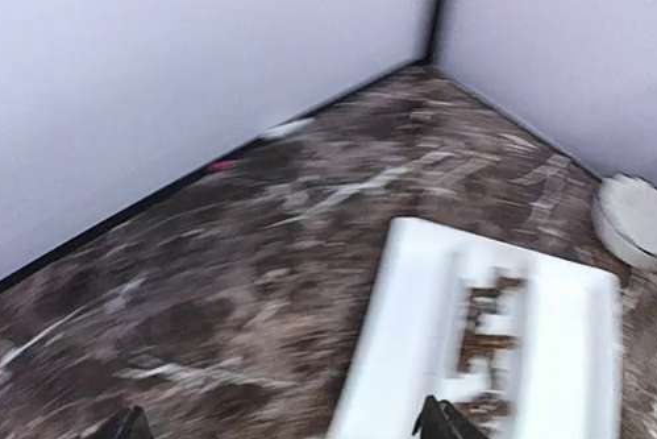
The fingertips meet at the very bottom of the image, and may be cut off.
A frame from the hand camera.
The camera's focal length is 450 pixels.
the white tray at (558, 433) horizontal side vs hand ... right
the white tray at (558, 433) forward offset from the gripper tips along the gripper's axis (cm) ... 14.7
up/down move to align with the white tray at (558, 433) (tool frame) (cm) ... down: 25.9
